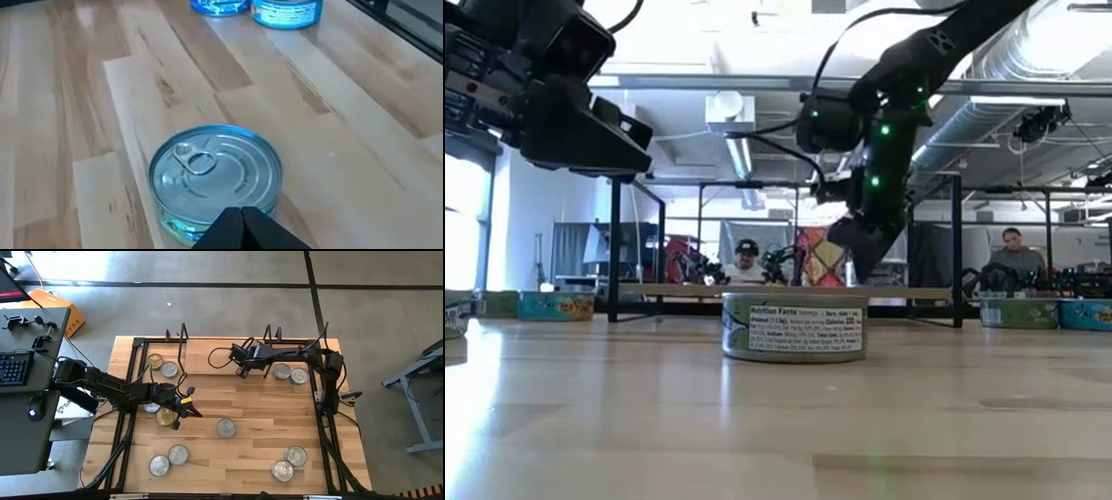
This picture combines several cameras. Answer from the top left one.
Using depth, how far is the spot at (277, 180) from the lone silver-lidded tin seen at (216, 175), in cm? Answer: 3.9 centimeters or so.
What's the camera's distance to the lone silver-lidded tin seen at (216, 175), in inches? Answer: Roughly 9.5 inches.
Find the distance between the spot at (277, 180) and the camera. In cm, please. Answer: 23.4 centimeters or so.
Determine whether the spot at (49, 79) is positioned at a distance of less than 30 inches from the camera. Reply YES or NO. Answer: YES
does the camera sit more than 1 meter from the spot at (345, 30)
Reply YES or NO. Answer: NO
